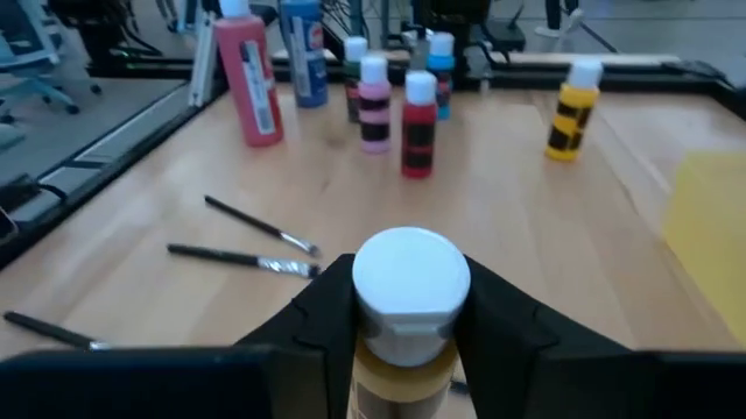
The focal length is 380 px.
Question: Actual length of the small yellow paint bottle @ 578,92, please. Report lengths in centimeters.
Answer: Along its longest axis, the small yellow paint bottle @ 578,92 measures 10.0 centimeters.

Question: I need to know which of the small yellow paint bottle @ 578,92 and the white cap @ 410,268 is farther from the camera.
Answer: Checking the small yellow paint bottle @ 578,92 against the white cap @ 410,268, the farther from the camera turns out to be the small yellow paint bottle.

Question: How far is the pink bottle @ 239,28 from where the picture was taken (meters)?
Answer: Measured from the camera, the pink bottle @ 239,28 is 0.371 meters away.

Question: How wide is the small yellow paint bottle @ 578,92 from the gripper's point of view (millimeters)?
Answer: The width of the small yellow paint bottle @ 578,92 is 31 millimeters.

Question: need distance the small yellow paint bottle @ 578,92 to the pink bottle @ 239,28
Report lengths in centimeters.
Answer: Straight-line distance, the small yellow paint bottle @ 578,92 to the pink bottle @ 239,28: 33.6 centimeters.

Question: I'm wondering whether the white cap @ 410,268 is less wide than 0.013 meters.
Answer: No.

